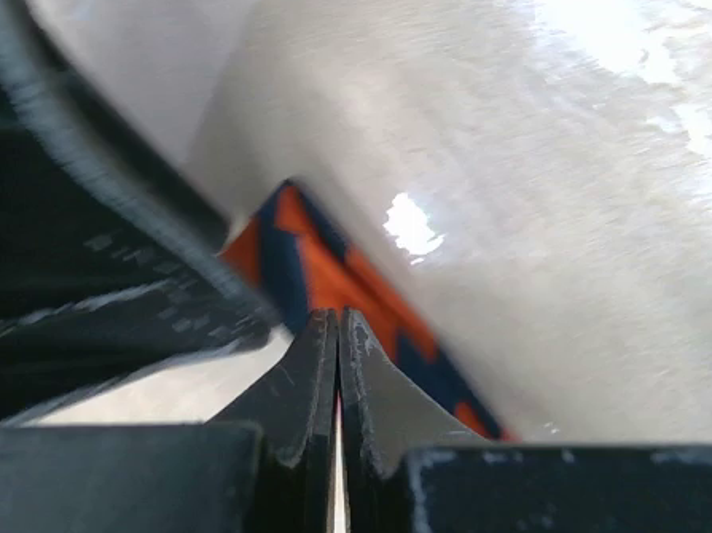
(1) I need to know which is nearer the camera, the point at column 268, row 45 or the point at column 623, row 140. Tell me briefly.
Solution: Should be the point at column 623, row 140.
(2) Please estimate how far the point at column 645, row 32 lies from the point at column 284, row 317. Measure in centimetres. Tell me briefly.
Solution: Around 11.2 cm, point to point.
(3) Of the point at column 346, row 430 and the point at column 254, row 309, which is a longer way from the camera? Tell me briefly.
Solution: I think the point at column 254, row 309.
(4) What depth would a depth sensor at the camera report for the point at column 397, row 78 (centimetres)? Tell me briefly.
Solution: It's roughly 17.0 cm from the lens.
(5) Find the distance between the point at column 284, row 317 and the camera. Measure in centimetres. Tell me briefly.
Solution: 16.5 cm or so.
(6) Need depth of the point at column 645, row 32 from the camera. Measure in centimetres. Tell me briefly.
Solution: I'd estimate 14.5 cm.
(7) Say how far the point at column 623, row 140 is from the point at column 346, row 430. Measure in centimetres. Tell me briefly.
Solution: Just about 10.9 cm.
